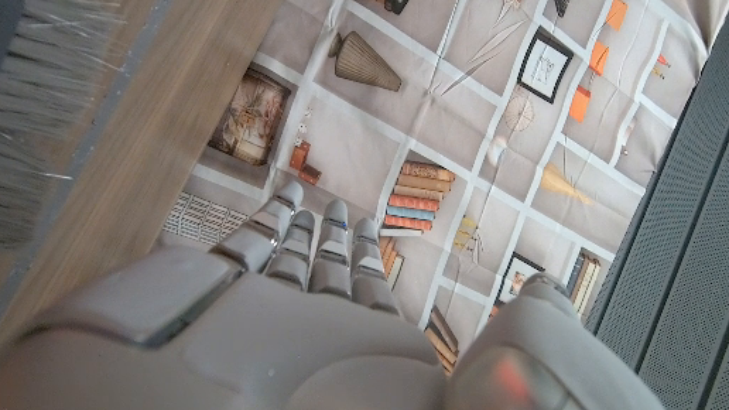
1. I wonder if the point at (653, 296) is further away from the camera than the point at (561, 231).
yes
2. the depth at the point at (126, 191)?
338 millimeters
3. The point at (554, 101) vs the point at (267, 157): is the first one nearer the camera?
no
